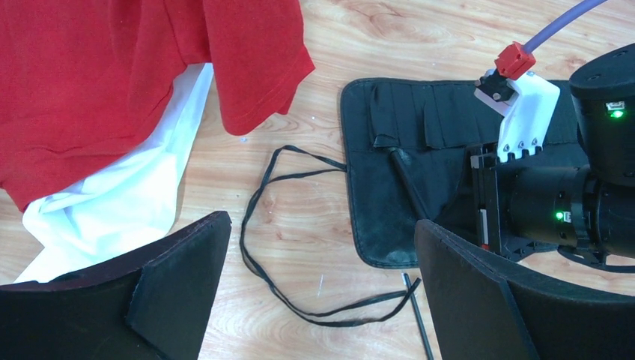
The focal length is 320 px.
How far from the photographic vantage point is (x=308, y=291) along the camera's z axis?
0.331 m

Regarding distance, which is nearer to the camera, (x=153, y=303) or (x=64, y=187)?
(x=153, y=303)

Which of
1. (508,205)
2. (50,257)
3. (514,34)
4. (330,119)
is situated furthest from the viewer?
(514,34)

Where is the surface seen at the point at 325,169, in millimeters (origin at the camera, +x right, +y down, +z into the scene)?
(2, -16, 365)

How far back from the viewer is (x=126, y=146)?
0.249 meters

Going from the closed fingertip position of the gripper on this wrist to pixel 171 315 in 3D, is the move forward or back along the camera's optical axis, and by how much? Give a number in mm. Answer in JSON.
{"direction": "back", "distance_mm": 55}

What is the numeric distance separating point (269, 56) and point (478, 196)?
194 millimetres

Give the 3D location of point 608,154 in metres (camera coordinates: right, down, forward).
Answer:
(0.154, -0.015, 0.172)

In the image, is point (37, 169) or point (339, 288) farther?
point (339, 288)

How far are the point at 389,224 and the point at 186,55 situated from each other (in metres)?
0.258

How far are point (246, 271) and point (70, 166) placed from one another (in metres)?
0.176

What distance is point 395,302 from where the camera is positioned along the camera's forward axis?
344 millimetres

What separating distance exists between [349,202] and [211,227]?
24.6cm

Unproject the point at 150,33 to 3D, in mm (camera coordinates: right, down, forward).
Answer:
(-95, -83, 177)

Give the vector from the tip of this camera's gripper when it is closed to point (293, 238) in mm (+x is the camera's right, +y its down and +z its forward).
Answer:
(-30, 39, 192)

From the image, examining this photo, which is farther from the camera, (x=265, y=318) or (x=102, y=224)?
(x=265, y=318)

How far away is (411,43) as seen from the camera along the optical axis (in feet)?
1.393

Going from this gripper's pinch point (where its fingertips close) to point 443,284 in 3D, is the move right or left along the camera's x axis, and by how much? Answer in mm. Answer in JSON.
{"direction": "right", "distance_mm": 43}

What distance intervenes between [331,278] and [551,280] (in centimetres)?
27.6

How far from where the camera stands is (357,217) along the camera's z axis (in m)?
0.355

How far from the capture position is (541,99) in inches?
9.64

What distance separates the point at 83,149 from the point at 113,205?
0.190 feet

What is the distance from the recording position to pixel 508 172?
247 millimetres

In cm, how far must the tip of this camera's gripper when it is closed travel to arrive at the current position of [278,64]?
11.8

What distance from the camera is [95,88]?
258mm

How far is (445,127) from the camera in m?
0.397

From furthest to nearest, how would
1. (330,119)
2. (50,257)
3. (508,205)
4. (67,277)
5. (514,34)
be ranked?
(514,34)
(330,119)
(50,257)
(508,205)
(67,277)
